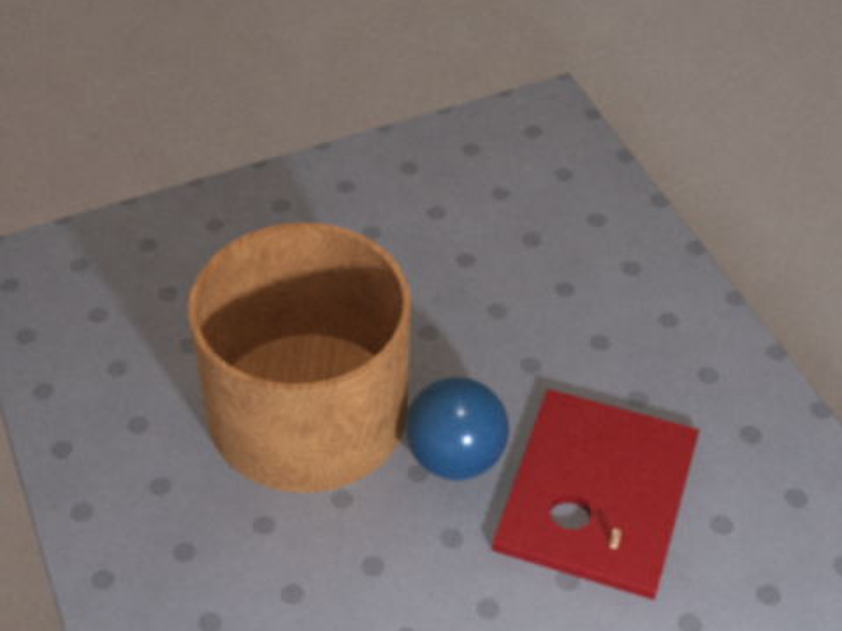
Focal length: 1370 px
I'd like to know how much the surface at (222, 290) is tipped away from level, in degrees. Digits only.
90

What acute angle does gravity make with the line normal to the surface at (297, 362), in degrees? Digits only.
0

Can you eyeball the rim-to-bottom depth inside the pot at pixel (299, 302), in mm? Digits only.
109

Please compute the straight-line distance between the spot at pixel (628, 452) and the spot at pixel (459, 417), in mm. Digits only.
124

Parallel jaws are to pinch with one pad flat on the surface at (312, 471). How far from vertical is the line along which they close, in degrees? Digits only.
90

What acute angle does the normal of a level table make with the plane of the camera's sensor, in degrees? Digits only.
49

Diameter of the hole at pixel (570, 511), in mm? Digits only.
26

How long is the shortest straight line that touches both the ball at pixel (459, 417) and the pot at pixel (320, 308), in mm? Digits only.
5

